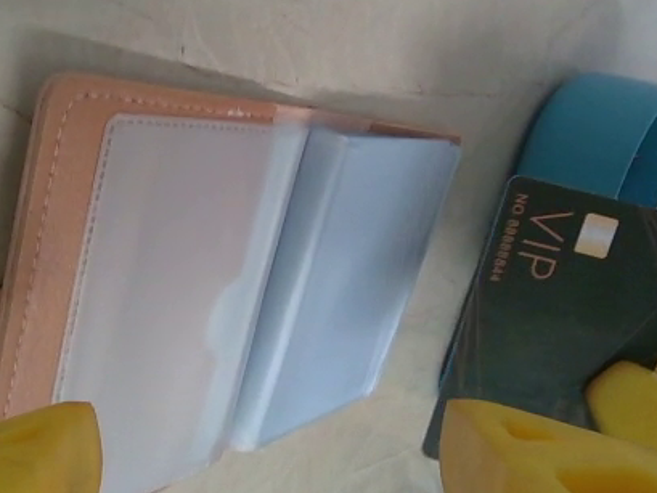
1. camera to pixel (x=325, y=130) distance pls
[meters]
0.161 meters.
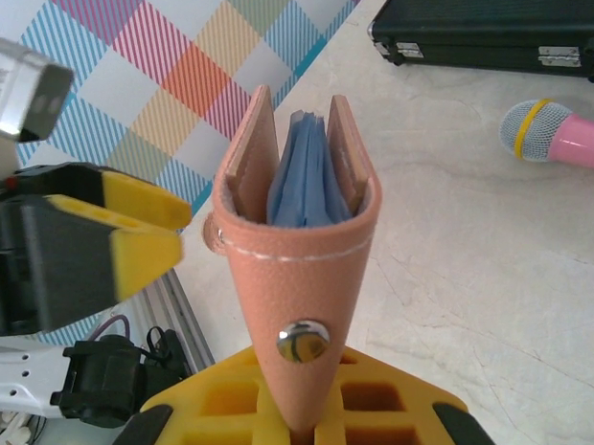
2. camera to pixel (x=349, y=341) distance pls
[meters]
0.375 meters.
